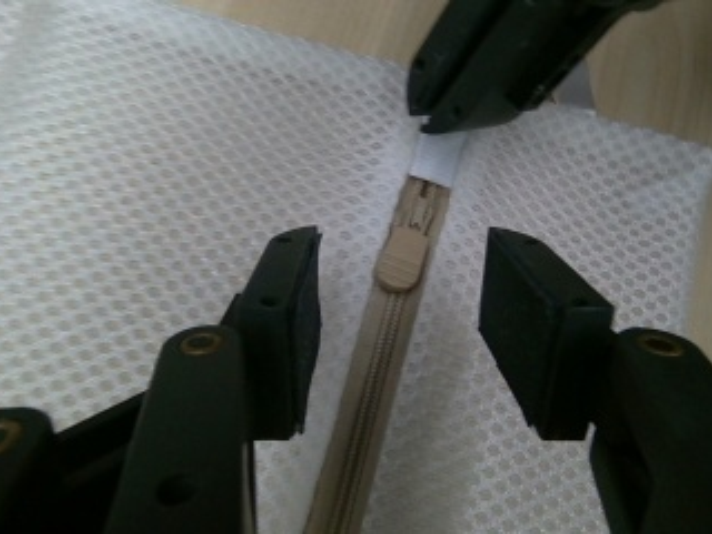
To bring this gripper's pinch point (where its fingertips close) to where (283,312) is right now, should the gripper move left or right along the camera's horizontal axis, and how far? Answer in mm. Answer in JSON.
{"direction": "left", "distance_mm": 24}

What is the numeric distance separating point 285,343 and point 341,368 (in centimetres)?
5.1

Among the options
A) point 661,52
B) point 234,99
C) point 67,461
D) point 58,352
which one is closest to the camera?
point 67,461

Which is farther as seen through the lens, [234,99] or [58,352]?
[234,99]

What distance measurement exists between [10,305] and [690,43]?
0.22m

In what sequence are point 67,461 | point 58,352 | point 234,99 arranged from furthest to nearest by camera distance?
point 234,99 > point 58,352 > point 67,461

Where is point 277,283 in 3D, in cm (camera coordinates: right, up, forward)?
(-1.3, -0.3, 7.8)

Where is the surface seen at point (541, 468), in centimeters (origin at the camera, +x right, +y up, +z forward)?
(4.7, -5.1, 12.1)

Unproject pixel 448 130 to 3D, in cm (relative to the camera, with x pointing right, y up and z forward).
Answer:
(2.2, 3.3, 11.6)

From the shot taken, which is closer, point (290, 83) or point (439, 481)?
point (439, 481)

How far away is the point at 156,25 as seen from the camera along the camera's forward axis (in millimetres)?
141

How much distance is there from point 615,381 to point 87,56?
15.1 centimetres

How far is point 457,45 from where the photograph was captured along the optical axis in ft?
0.35

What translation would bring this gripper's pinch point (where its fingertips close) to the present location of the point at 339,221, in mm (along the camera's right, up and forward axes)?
(-18, 14, 21)

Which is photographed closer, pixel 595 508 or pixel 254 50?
pixel 595 508

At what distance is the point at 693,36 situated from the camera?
0.16 m

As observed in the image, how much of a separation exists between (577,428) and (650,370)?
0.02 metres

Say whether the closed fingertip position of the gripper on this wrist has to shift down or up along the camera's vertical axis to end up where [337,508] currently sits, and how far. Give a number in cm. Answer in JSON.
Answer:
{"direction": "down", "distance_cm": 5.4}

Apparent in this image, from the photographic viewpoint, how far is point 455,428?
121mm

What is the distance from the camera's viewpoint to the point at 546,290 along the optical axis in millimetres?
74

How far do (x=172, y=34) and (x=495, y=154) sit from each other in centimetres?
10.0

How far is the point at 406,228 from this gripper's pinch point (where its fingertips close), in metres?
0.02

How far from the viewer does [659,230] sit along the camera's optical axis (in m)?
0.14

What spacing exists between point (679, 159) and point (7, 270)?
0.19 meters

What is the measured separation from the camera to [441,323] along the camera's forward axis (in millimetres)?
127

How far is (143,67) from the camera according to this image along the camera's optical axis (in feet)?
0.45

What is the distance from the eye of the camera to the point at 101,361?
0.382 ft
